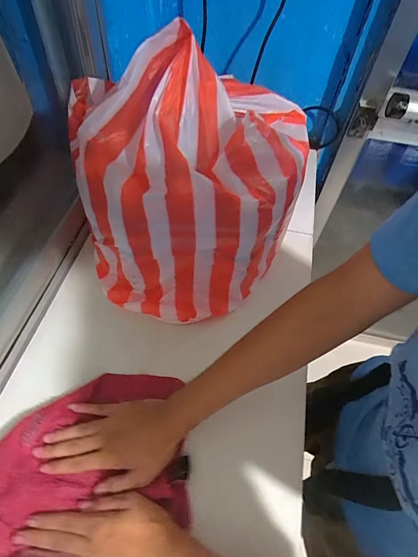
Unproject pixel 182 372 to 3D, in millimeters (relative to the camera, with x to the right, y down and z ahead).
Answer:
(-55, 196, 693)

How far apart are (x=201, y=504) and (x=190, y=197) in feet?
1.217

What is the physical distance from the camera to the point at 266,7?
2.341 ft

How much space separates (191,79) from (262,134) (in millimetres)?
105

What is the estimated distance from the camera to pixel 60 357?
0.655m

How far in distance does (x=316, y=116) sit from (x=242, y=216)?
0.543m

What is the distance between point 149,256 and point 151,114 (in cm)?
18.2

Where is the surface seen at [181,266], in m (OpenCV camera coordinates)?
(-0.039, -0.016, 0.476)

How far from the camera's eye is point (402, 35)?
628 millimetres

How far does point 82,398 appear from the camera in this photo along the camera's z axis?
460 mm

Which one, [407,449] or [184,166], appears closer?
[407,449]

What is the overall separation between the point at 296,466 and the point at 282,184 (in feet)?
1.202

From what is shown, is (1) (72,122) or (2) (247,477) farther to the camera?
(1) (72,122)

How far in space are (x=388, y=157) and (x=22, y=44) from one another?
1925mm

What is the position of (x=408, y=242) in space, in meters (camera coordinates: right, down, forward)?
(0.158, -0.028, 0.264)

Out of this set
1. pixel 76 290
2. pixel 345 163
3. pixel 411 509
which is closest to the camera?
pixel 411 509

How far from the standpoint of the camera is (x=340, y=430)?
1.717 feet

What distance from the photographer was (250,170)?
16.13 inches

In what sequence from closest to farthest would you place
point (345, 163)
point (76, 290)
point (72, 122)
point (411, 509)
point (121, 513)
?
1. point (411, 509)
2. point (121, 513)
3. point (72, 122)
4. point (76, 290)
5. point (345, 163)

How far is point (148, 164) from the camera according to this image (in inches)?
15.75

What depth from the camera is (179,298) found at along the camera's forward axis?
0.504m

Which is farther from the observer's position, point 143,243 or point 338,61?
point 338,61

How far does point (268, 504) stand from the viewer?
41.3 cm
